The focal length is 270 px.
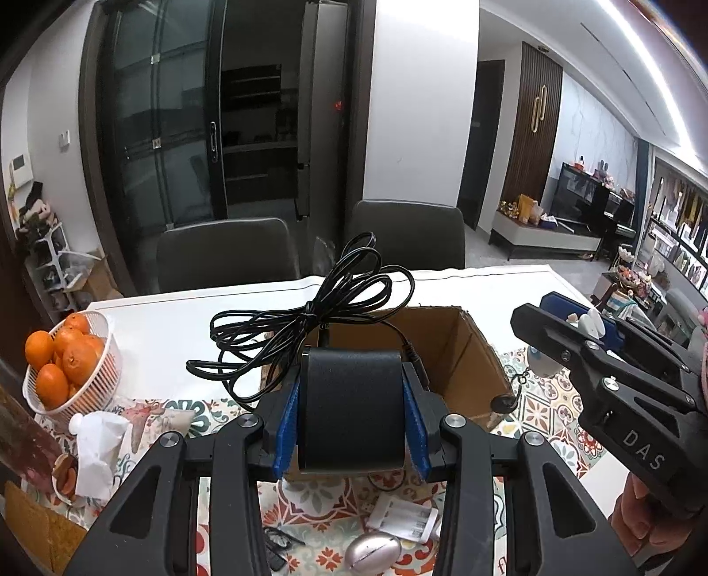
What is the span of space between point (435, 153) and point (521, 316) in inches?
56.60

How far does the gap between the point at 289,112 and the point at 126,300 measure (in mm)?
2994

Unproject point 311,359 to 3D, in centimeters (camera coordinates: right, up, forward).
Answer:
(-1.5, -2.3, 10.3)

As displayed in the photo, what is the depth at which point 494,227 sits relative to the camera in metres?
2.49

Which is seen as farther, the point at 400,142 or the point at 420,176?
the point at 420,176

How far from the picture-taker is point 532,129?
5.915ft

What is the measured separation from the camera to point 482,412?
0.870 feet

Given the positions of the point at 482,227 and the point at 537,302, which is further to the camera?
the point at 482,227

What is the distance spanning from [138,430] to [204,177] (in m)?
1.34

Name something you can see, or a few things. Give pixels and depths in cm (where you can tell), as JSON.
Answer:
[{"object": "black power adapter", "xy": [352, 399], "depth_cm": 9.9}, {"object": "crumpled white tube", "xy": [100, 443]}, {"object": "patterned cloth", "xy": [549, 399], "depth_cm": 36.7}, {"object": "labelled white packet", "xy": [405, 519], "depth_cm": 23.5}, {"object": "open cardboard box", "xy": [469, 355], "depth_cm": 30.0}]

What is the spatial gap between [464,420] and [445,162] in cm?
153.9

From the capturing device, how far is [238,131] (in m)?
2.55

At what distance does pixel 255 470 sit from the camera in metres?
0.06

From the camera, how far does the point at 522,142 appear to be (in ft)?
6.40

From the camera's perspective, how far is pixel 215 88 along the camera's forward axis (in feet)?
2.90

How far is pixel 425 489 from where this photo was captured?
0.27 metres

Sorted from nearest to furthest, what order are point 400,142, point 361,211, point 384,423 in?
point 384,423
point 361,211
point 400,142

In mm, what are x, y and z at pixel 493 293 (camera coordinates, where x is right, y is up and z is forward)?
(354, 19, 611)
